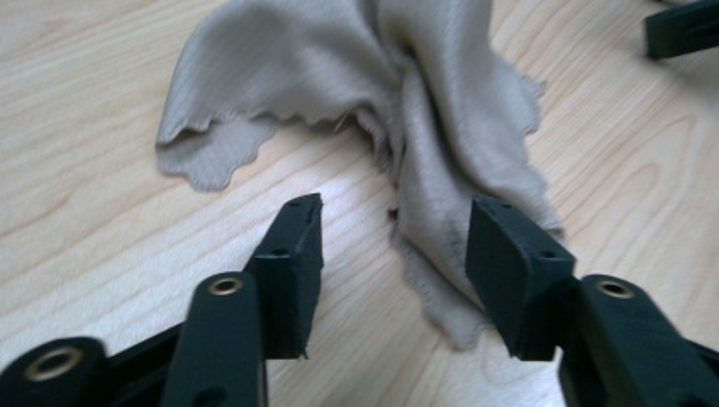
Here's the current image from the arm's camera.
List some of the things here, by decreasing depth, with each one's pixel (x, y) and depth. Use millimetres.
black plastic part: [691, 27]; 183 mm
gray cloth: [448, 121]; 120 mm
black plastic part: [519, 273]; 82 mm
black plastic part: [287, 265]; 80 mm
black plastic part: [138, 373]; 70 mm
black plastic part: [217, 360]; 58 mm
black plastic part: [58, 372]; 58 mm
black plastic part: [628, 353]; 58 mm

